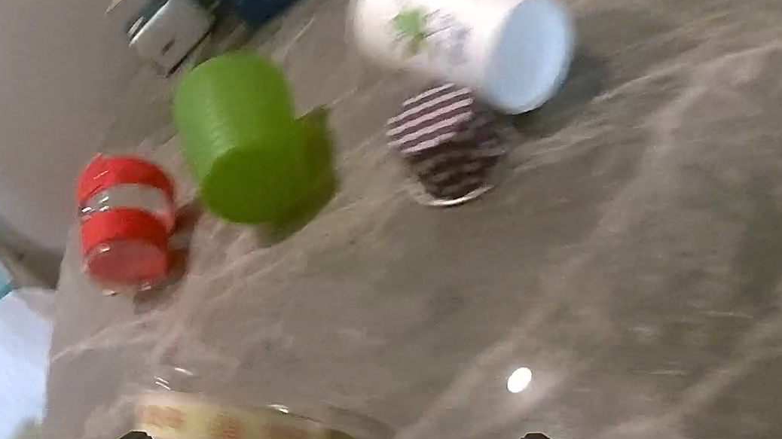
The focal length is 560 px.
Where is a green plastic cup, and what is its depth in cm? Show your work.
Position in the image: (232, 106)
Opposite edges: (187, 161), (296, 120)
Span in the image = √((296 - 187)² + (161 - 120)²) = 116 px
Real span ≈ 5.9 cm
Distance = focal length × real span / span in the image = 560 × 5.9 / 116 = 28.5 cm
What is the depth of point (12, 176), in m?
0.731
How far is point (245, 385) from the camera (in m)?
0.248
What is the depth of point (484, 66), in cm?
18.6
